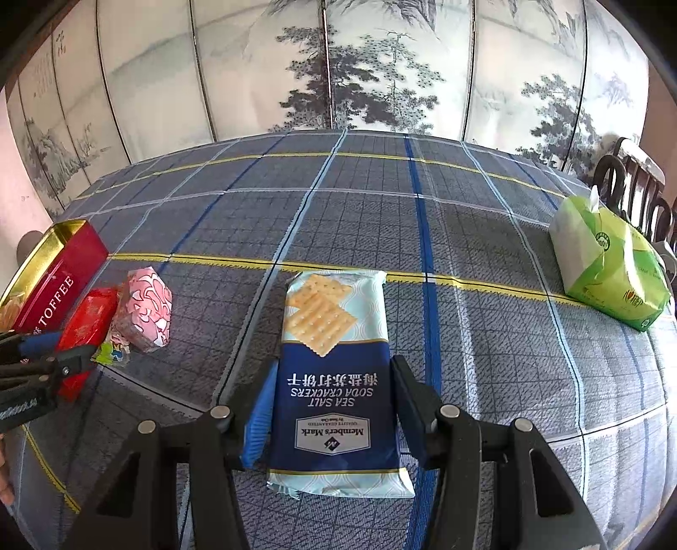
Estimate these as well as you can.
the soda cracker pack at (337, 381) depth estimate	10.6 cm.
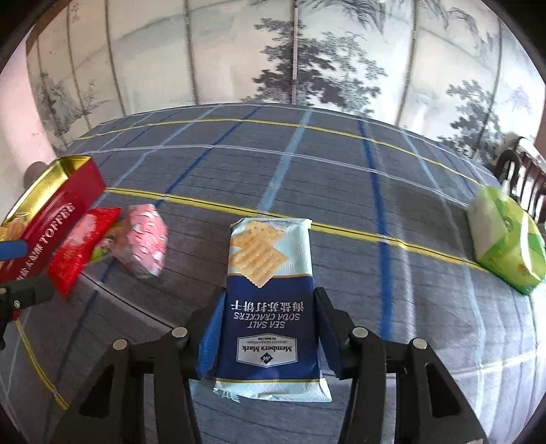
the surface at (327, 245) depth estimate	15.4 cm.
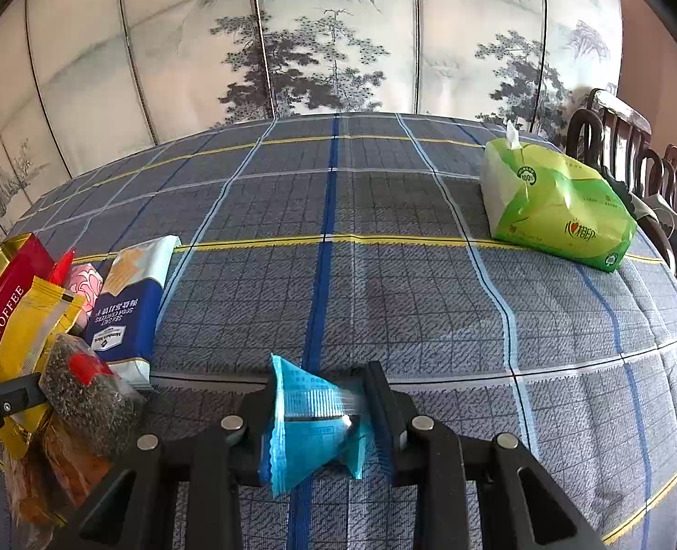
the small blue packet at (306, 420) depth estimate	8.9 cm.
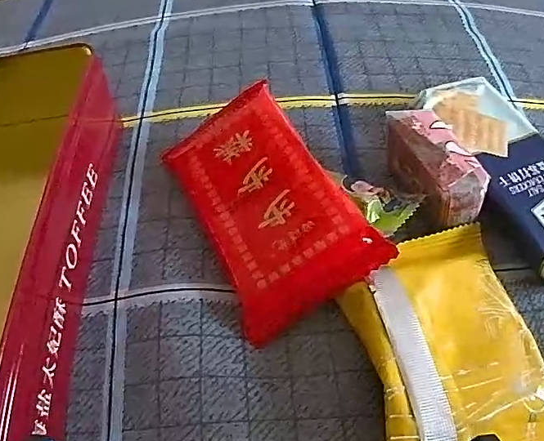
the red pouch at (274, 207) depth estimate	19.5 cm.
